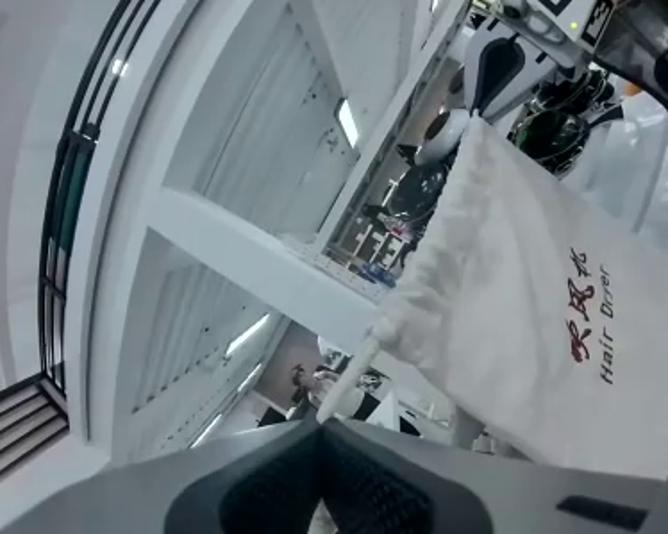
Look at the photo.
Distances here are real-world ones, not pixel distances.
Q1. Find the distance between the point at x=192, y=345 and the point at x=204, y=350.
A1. 0.49 metres

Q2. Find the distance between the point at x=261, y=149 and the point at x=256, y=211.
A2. 0.71 metres

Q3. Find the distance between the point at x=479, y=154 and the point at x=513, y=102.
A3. 0.09 metres

